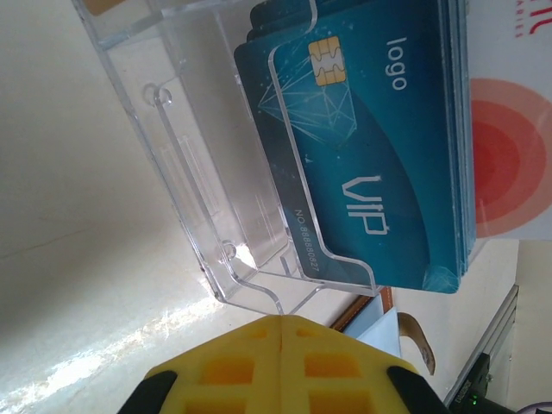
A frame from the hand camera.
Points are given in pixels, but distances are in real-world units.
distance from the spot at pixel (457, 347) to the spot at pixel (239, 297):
35 centimetres
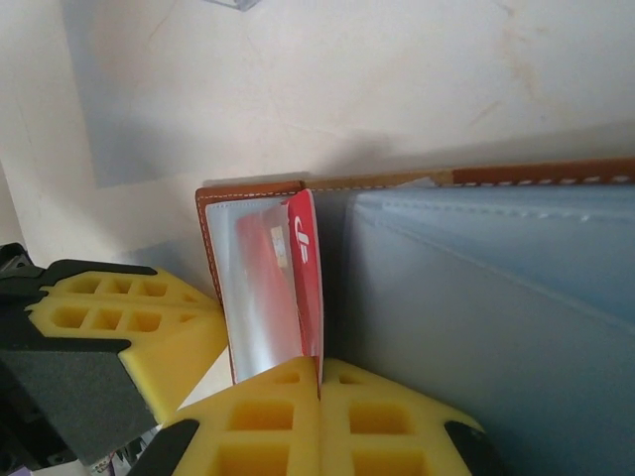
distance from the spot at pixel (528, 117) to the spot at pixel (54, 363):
14 centimetres
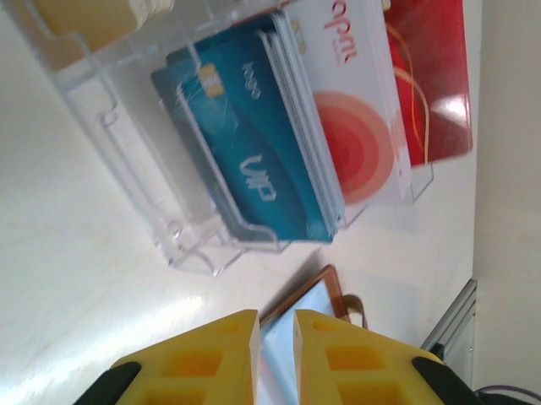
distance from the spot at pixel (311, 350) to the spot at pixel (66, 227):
12 centimetres
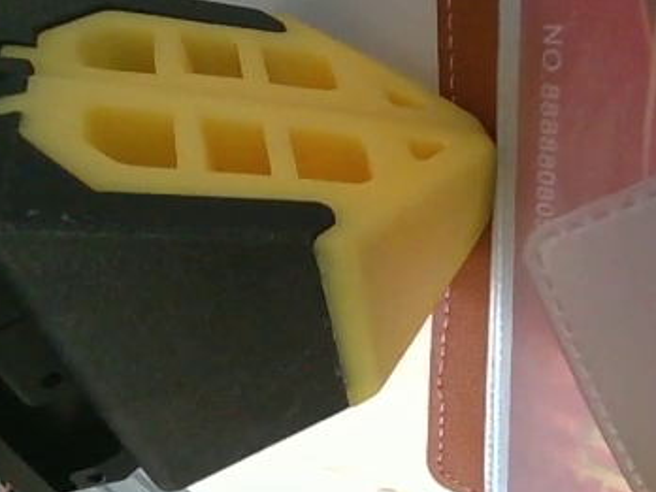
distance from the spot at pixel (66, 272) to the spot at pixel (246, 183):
2 centimetres
